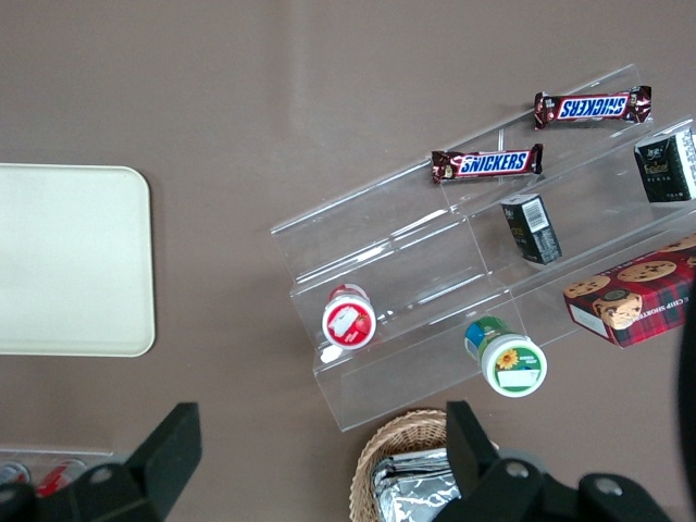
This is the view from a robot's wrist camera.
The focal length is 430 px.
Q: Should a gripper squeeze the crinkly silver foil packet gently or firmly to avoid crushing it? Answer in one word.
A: Gently
Q: depth of the point at (87, 199)
(in millimeters)
A: 565 mm
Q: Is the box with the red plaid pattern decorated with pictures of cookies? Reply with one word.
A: Yes
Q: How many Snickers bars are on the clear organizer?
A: Two bars
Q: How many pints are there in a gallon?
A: There are eight pints in a gallon.
Q: For this image, determine the depth of the cookie box @ (636, 294). (in millimeters)
A: 363 mm
Q: Compute the depth of the point at (176, 67) in camera coordinates. (in millimeters)
A: 539 mm
Q: Determine the distance from the cookie box @ (636, 294) to the point at (176, 67). (in millimeters)
A: 557 mm
